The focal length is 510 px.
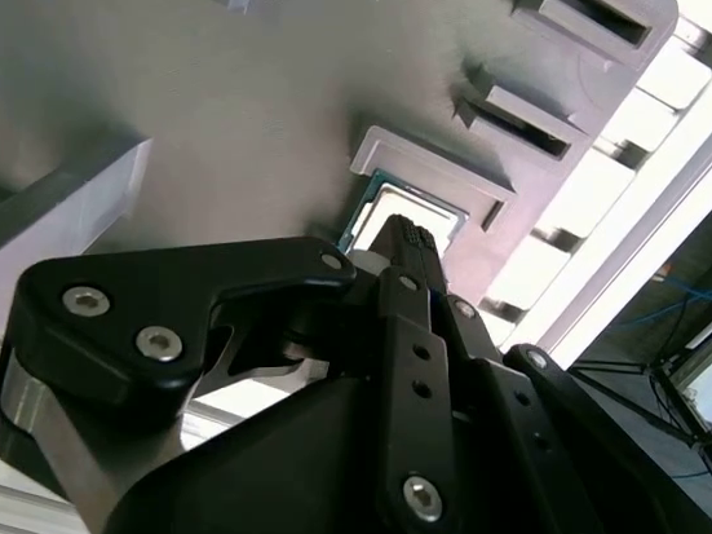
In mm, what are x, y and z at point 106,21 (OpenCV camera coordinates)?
(-80, -78, 165)

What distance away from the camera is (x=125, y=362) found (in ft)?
0.226

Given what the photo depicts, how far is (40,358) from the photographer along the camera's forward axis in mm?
72

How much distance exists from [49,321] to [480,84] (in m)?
0.142

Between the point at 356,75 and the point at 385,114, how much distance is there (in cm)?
1.6

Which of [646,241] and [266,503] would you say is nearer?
[266,503]

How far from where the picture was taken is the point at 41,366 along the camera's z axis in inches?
2.87

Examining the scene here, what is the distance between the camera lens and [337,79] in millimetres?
172

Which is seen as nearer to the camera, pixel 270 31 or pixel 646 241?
pixel 270 31

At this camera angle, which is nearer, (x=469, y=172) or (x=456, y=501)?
(x=456, y=501)

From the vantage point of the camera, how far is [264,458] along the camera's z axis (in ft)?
0.221

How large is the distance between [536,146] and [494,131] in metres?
0.015

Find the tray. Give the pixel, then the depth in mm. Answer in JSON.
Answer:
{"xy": [209, 92], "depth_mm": 175}

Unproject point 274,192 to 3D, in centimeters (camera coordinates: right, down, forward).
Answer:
(-3.0, -2.8, 19.3)

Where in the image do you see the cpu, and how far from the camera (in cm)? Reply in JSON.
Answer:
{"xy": [392, 203], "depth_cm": 17.9}

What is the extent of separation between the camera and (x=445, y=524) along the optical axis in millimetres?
61

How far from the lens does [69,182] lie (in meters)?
0.146

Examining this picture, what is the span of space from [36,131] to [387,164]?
0.126m

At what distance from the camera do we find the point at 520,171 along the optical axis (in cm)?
18.5
